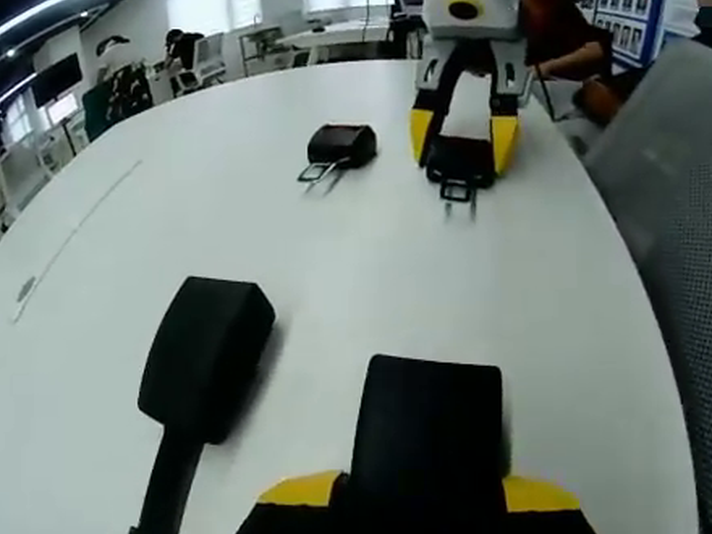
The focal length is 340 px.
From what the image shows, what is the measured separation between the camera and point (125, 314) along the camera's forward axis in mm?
198

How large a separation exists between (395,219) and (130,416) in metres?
0.20

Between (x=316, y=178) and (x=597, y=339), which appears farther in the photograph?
(x=316, y=178)

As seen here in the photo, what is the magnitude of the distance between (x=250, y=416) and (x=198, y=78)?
366.1 cm

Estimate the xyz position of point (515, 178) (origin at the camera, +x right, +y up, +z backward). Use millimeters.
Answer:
(124, 75, -249)

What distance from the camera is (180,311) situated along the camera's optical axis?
149 millimetres

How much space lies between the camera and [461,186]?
24.1cm

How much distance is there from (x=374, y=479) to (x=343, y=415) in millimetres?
47

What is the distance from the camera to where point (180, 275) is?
214mm

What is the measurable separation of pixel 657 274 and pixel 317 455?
225 millimetres

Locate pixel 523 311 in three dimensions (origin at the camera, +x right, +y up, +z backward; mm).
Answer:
(84, -21, -158)

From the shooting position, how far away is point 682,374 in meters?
0.12

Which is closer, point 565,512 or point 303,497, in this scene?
point 565,512

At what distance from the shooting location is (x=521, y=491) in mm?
76

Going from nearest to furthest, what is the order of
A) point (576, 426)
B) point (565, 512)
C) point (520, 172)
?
point (565, 512) < point (576, 426) < point (520, 172)

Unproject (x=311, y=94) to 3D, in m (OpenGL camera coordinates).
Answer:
(-0.078, 0.268, -0.486)

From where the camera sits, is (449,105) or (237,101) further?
(237,101)

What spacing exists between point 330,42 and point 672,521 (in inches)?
81.33

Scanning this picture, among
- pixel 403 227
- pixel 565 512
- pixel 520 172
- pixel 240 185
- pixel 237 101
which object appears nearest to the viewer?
pixel 565 512

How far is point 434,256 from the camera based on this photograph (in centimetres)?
19.3

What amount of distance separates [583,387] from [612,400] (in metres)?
0.02

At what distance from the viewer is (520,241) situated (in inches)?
7.67

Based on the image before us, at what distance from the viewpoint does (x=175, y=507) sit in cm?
10.7
